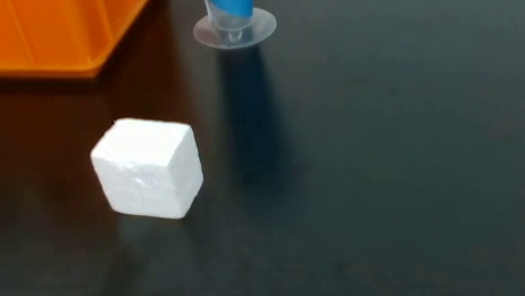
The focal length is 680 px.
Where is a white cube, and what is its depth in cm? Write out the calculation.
Position in the image: (146, 159)
Opposite edges: (92, 163), (201, 173)
Size in pixels = √((201 − 92)² + (173 − 163)²) = 109 px
Actual size ≈ 4.7 cm
Distance from the camera = focal length × actual size / size in pixels = 680 × 4.7 / 109 = 29.3 cm
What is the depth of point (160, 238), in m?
0.29
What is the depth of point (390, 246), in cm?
28.2
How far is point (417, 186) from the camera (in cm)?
31.2
